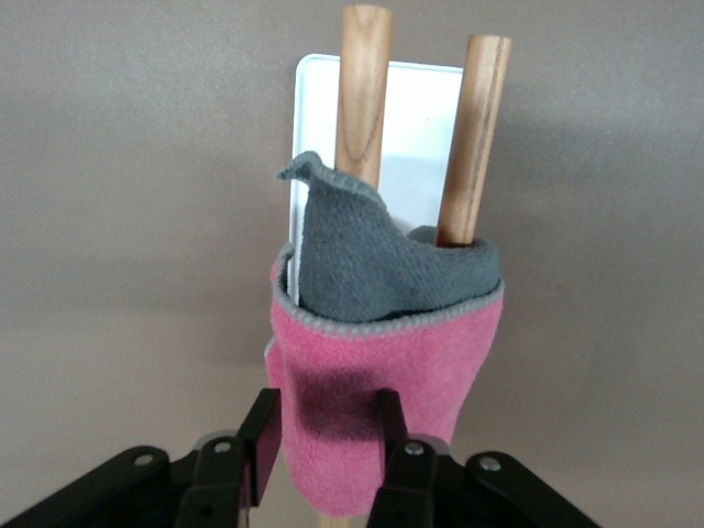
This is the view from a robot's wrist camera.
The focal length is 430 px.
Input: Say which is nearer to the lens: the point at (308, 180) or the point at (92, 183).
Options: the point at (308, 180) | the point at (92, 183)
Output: the point at (308, 180)
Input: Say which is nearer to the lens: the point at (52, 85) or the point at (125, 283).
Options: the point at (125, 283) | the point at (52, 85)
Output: the point at (52, 85)
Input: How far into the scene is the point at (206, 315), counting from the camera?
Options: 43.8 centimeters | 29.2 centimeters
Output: 29.2 centimeters
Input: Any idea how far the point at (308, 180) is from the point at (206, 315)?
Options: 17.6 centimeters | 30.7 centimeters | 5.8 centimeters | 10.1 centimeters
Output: 17.6 centimeters
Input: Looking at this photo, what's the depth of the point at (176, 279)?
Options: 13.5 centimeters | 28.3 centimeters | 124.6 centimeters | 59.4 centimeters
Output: 28.3 centimeters
